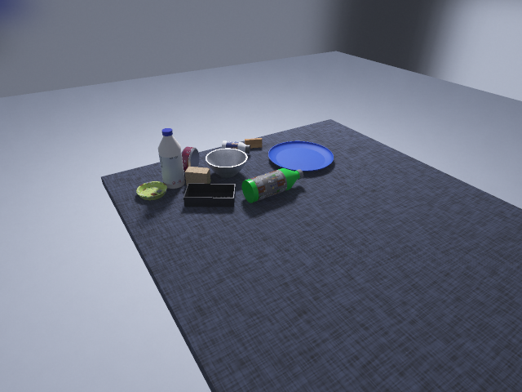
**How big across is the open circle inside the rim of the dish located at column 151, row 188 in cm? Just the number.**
8.0

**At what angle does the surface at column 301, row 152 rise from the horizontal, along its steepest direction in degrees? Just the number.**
0

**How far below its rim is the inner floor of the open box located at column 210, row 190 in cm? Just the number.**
3.0

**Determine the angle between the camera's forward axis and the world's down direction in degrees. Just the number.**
57

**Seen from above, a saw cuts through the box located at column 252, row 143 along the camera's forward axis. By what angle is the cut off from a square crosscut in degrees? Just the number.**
10

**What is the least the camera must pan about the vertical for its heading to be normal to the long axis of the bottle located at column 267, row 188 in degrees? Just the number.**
34

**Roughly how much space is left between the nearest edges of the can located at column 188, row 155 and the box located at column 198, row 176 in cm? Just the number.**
1.0

